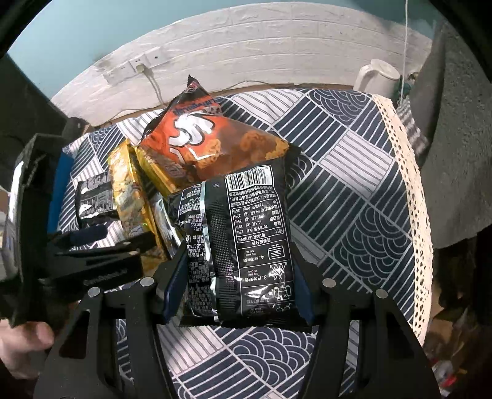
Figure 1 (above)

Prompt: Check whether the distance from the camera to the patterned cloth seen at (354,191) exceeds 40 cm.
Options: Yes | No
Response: No

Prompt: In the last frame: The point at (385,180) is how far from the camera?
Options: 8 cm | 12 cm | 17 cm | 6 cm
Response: 17 cm

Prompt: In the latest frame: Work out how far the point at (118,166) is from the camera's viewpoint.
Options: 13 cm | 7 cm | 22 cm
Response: 22 cm

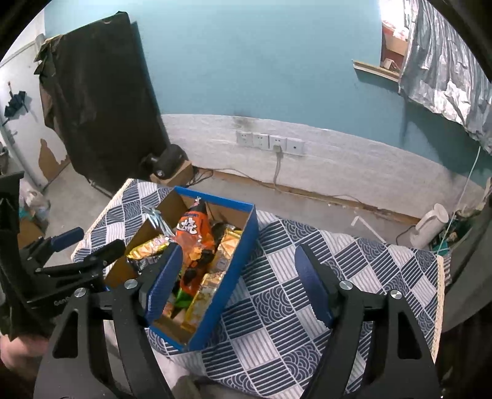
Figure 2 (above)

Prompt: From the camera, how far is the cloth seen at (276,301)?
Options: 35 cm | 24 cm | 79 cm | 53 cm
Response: 35 cm

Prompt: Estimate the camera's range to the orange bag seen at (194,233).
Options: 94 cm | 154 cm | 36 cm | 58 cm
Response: 36 cm

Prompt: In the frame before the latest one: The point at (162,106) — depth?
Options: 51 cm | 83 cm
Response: 83 cm

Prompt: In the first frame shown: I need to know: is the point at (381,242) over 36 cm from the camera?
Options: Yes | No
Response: No

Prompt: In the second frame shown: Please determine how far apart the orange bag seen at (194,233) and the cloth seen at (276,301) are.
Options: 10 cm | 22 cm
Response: 22 cm

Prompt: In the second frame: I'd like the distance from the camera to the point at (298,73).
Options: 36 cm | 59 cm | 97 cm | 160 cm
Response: 59 cm

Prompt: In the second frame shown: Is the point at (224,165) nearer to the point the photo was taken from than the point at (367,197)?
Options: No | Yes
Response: No

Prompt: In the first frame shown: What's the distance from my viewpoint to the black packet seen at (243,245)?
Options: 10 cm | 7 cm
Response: 10 cm

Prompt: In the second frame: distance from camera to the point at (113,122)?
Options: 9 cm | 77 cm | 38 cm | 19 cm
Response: 77 cm

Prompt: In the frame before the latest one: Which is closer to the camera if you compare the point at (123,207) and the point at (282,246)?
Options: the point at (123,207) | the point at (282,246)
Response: the point at (282,246)

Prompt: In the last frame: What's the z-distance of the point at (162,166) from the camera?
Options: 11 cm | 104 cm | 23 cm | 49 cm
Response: 104 cm

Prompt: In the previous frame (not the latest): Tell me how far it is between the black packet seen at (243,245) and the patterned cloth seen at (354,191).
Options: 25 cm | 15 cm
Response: 15 cm

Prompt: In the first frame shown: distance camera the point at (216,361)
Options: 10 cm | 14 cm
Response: 14 cm

